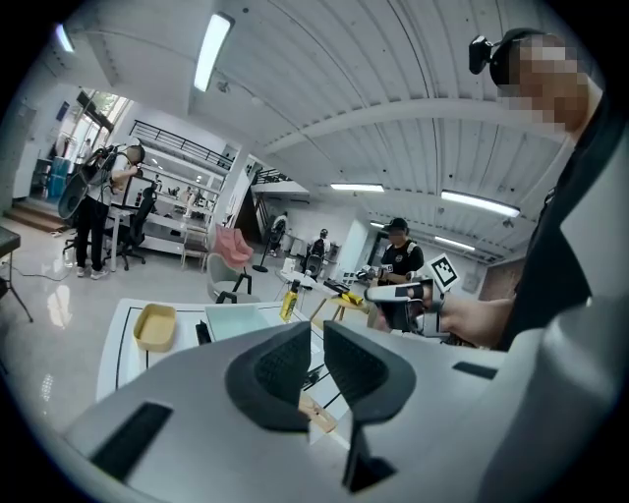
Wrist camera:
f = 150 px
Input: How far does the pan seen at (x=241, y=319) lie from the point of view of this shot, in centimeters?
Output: 38.5 centimeters or so.
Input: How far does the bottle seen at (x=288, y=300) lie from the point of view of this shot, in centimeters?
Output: 63.8 centimeters or so.
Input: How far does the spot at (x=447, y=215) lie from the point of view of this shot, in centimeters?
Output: 279.9 centimeters or so.
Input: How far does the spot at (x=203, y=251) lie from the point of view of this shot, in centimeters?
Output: 204.0 centimeters or so.
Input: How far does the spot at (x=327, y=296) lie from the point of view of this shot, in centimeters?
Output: 137.0 centimeters or so.
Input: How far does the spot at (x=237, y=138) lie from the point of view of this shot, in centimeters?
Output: 248.3 centimeters or so.
